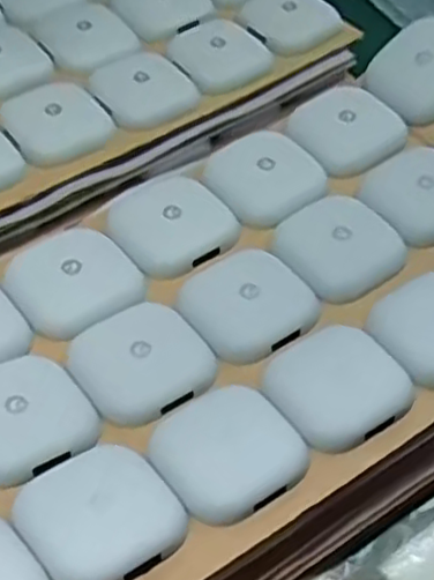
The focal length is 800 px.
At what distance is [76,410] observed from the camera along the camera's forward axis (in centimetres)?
38.2

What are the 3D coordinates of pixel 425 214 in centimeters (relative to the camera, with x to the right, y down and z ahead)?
(12.0, -4.1, 47.6)

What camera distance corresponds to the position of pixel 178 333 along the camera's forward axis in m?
0.416

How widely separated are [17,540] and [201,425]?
0.102 m

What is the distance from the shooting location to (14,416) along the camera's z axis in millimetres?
369

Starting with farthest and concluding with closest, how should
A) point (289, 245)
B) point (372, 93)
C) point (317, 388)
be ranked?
1. point (372, 93)
2. point (289, 245)
3. point (317, 388)

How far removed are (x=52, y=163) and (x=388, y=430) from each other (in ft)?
0.918

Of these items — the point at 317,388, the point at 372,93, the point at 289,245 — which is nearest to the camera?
the point at 317,388

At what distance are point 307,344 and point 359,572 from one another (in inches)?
4.89

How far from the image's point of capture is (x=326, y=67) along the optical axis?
24.22 inches

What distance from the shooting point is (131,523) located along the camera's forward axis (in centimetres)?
34.2

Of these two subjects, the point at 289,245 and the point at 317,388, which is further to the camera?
the point at 289,245

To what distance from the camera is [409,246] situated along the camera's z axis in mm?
468

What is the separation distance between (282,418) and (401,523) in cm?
10.6

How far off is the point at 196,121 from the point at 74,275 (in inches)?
7.18

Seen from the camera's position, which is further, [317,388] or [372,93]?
[372,93]

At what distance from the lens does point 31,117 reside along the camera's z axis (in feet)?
1.783

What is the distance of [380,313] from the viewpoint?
1.418 ft

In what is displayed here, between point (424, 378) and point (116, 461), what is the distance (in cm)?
16.4

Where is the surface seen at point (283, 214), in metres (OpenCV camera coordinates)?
(0.039, -0.042, 0.490)

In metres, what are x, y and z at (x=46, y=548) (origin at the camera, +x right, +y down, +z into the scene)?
(-0.073, 0.110, 0.328)

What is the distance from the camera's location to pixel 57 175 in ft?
1.730

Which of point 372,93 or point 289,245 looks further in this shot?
point 372,93
